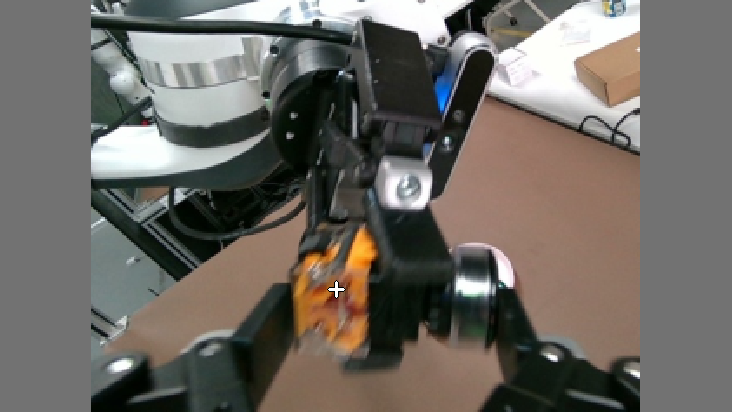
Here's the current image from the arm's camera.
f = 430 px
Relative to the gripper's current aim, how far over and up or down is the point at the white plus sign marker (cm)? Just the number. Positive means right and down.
(-1.8, -1.9)
